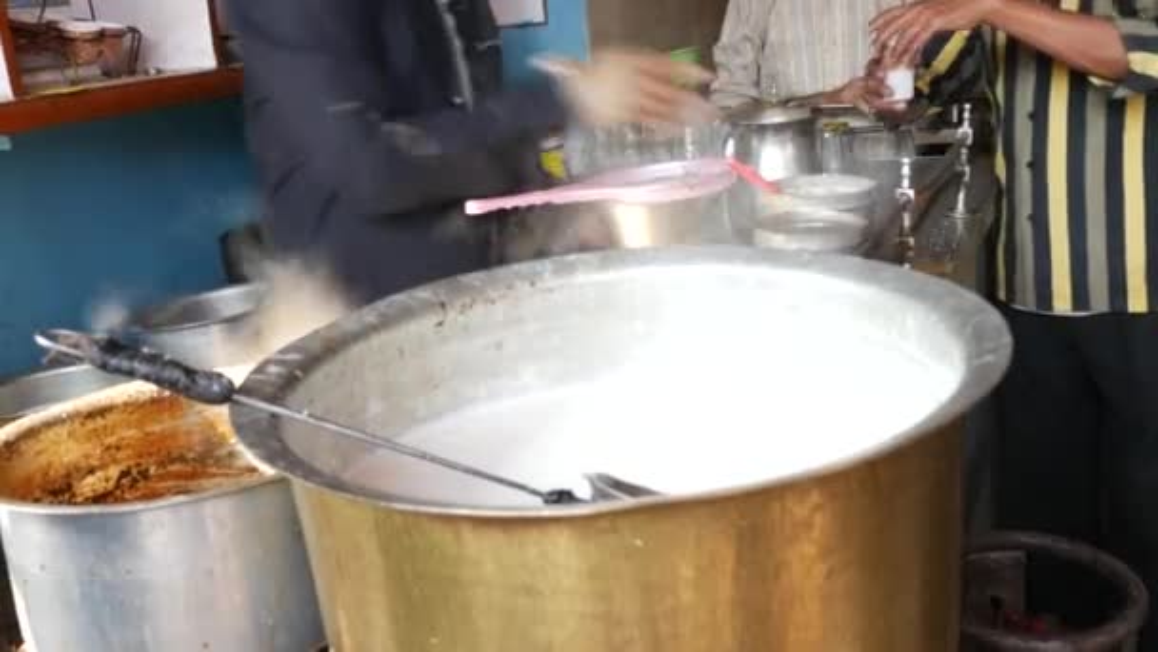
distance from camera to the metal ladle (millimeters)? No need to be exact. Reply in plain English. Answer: Its depth is about 1080 mm.
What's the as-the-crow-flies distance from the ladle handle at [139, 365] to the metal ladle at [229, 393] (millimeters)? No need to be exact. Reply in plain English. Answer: ~59 mm
